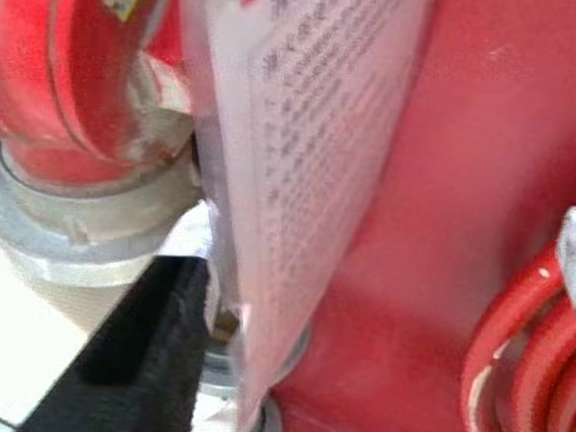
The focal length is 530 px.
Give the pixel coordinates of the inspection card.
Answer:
(310,138)

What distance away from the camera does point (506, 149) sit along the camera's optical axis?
23.1cm

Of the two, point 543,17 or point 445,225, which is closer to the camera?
point 543,17

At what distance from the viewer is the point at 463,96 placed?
224 mm

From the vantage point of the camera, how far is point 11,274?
0.285m

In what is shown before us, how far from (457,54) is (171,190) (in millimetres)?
137

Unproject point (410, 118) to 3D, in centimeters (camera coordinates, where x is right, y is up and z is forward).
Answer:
(5.7, 4.5, 24.4)

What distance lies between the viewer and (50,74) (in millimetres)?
164

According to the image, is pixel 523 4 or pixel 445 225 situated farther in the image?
pixel 445 225

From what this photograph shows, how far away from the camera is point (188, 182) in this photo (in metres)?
0.256

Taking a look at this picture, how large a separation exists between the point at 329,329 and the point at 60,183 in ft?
0.738

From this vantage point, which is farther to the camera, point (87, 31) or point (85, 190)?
point (85, 190)

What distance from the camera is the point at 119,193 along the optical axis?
0.794ft

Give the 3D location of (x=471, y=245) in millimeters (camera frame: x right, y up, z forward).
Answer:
(99, -15, 278)

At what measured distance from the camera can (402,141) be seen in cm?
25.6

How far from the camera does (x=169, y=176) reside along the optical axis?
24.9cm

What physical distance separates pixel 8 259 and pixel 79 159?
0.086 meters

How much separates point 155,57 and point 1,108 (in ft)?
0.163
